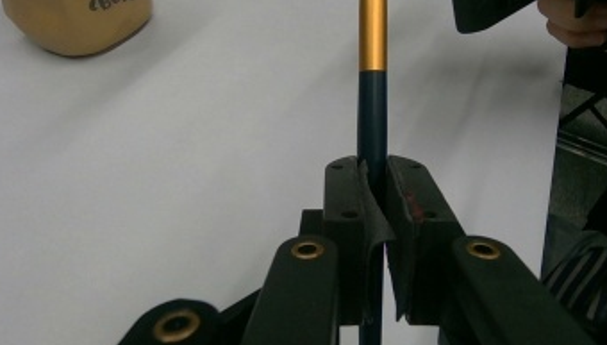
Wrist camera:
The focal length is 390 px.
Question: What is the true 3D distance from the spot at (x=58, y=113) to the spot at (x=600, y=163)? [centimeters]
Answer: about 128 centimeters

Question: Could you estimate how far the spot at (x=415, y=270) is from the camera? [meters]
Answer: about 0.08 meters

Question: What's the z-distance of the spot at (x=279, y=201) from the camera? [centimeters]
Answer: about 20 centimeters

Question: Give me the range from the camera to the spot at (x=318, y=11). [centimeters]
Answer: about 31 centimeters

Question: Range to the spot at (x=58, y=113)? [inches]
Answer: about 9 inches

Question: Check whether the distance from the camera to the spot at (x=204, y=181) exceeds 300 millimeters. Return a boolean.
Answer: false

